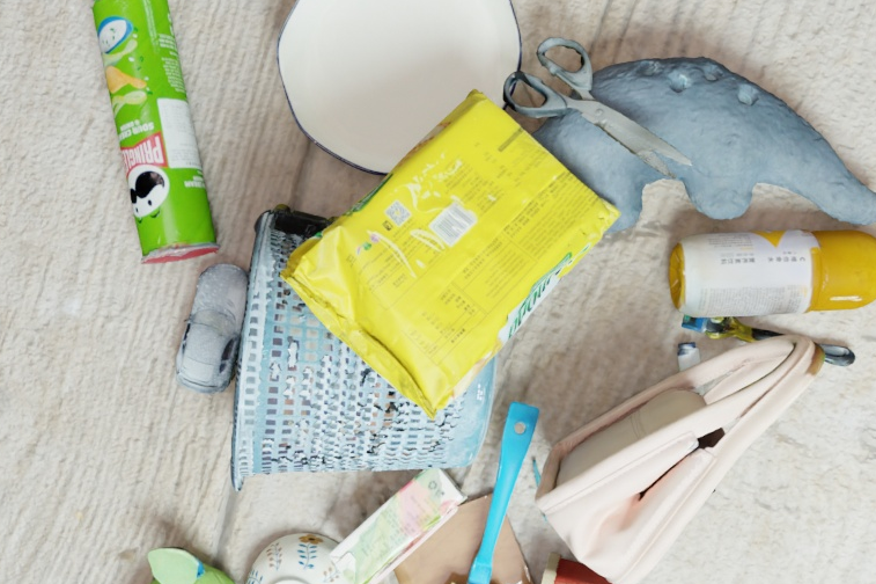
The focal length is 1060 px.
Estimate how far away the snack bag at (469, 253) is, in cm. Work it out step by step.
Endpoints: (540, 143), (353, 352)
Actual size ≈ 20.7 cm
Size in pixels = √((540 − 353)² + (352 − 143)²) = 280 px
Distance from the camera = focal length × actual size / size in pixels = 1060 × 20.7 / 280 = 78.4 cm
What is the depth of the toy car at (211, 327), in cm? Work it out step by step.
Endpoints: (229, 263), (197, 391)
Actual size ≈ 11.9 cm
Size in pixels = √((229 − 197)² + (391 − 263)²) = 132 px
Distance from the camera = focal length × actual size / size in pixels = 1060 × 11.9 / 132 = 95.6 cm
